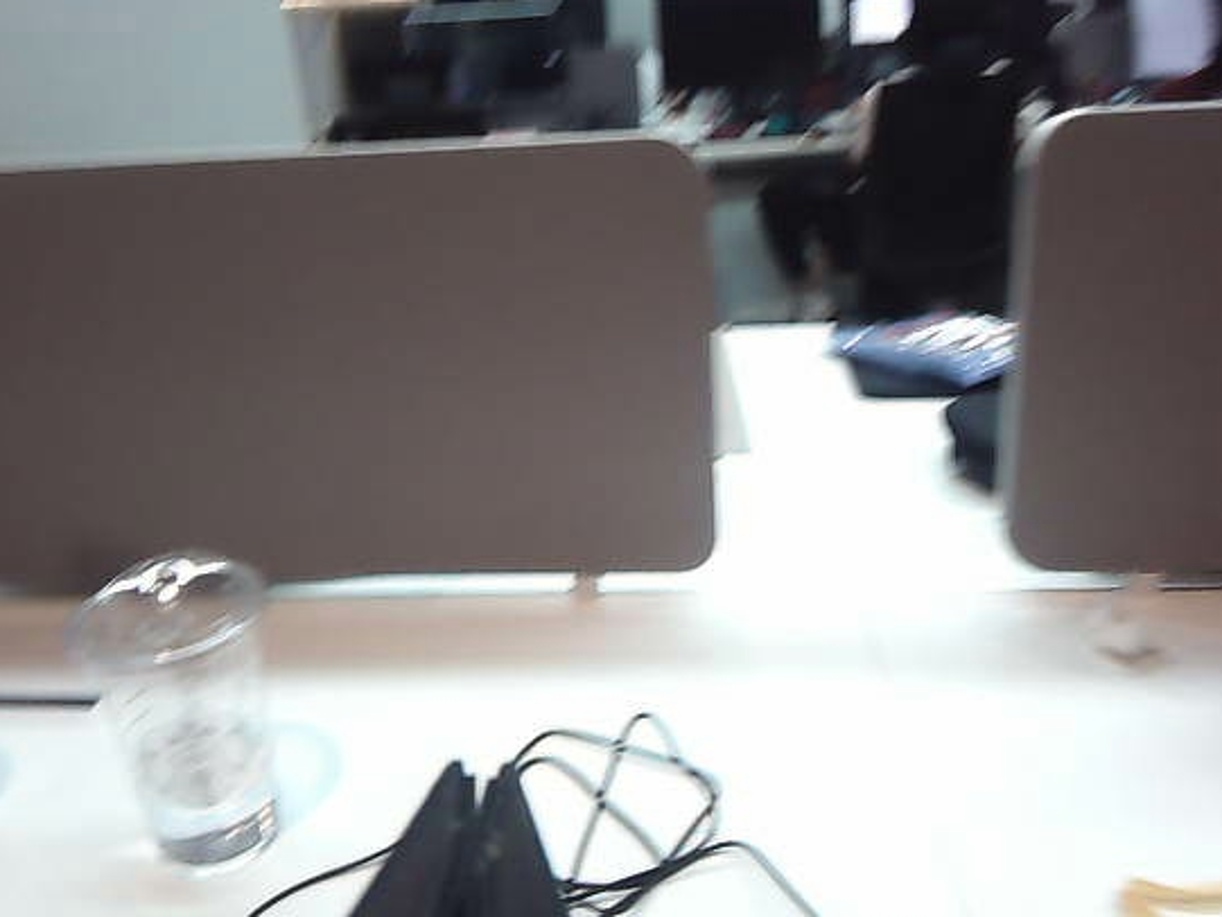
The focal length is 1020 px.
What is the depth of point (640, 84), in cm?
367.2
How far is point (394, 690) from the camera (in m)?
0.687
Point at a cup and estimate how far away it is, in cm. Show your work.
Pixel: (166, 638)
Endpoints: (164, 557), (179, 861)
Span in the image = √((179 - 164)² + (861 - 557)²) = 304 px
True span ≈ 15.7 cm
Distance from the camera = focal length × true span / span in the image = 1020 × 15.7 / 304 = 52.7 cm
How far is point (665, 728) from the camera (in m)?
0.632
